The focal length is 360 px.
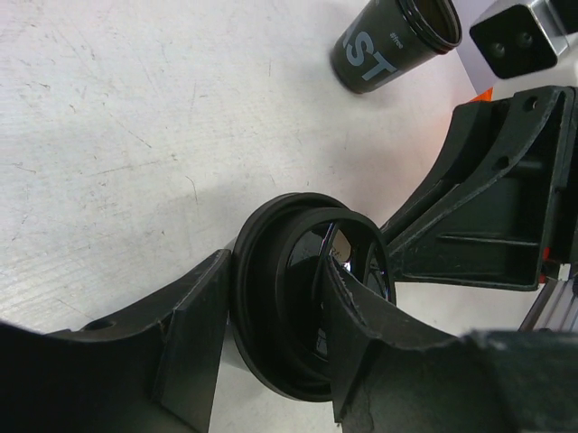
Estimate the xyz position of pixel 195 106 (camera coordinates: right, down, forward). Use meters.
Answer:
(-0.067, -0.083, 0.259)

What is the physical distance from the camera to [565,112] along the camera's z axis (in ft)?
0.539

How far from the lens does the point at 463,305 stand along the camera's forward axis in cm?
39.2

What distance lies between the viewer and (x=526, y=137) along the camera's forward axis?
16.6 centimetres

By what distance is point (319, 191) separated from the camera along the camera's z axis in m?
0.309

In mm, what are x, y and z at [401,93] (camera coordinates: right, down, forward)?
(143, -160, 443)

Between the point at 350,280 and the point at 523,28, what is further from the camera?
the point at 523,28

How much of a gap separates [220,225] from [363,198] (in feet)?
0.507

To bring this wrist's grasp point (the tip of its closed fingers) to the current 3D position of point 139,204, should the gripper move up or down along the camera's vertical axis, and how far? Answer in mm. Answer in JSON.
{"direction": "up", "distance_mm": 27}

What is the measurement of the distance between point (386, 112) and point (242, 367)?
0.321 m

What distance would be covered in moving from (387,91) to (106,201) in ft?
1.138

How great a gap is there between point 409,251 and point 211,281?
0.349 ft

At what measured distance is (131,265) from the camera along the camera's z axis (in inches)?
8.03

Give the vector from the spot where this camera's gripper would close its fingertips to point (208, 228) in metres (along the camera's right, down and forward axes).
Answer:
(-0.048, -0.012, 0.089)

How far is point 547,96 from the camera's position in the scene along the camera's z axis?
0.164 m

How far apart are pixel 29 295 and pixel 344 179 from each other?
25.3cm

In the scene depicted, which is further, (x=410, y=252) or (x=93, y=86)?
(x=93, y=86)

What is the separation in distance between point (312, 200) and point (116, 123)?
144mm

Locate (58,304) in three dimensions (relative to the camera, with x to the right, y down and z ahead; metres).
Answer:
(-0.116, 0.043, 0.178)

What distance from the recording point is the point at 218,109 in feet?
0.888

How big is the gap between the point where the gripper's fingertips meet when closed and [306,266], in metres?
0.015

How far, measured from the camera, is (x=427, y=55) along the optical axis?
316 mm

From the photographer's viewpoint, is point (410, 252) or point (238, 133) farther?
point (238, 133)

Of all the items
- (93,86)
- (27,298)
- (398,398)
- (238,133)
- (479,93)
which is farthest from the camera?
(479,93)

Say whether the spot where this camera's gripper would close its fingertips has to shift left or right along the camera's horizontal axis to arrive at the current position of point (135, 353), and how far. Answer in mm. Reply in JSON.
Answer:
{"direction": "left", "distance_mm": 20}

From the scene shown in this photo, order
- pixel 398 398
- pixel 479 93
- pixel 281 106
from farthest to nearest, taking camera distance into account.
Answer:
pixel 479 93 → pixel 281 106 → pixel 398 398

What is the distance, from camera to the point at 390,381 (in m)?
0.050
